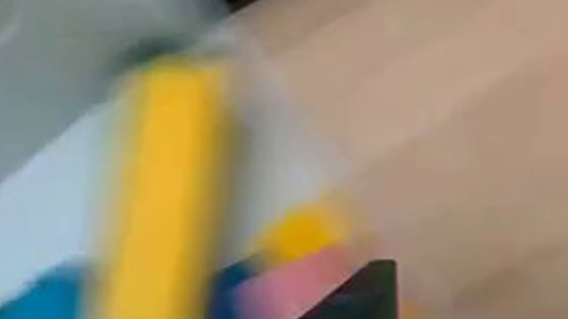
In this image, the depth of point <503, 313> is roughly 7.3 in.
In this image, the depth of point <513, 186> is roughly 7.6 in.
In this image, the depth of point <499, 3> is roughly 8.0 in.
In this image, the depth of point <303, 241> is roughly 7.2 in.
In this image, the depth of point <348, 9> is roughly 8.5 in.
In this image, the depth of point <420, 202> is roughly 7.8 in.
